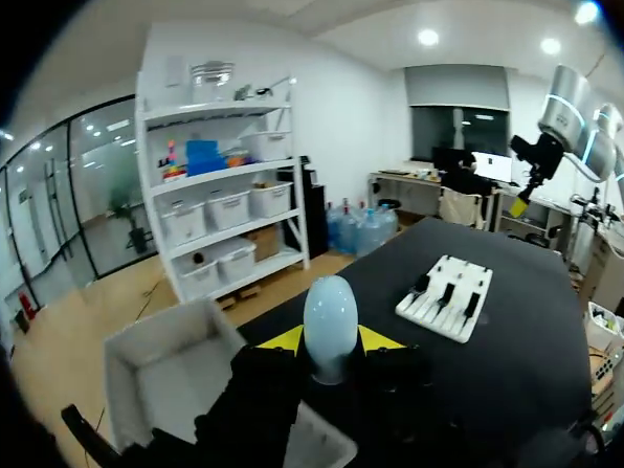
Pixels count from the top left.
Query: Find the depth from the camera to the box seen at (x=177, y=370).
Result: The depth is 27.0 cm.
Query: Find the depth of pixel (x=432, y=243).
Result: The depth is 65.3 cm.
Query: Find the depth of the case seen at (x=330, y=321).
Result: The depth is 8.8 cm.
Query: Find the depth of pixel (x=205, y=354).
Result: The depth is 30.9 cm.
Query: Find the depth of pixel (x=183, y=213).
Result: The depth is 124.8 cm.
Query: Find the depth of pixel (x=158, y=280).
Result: The depth is 196.3 cm.
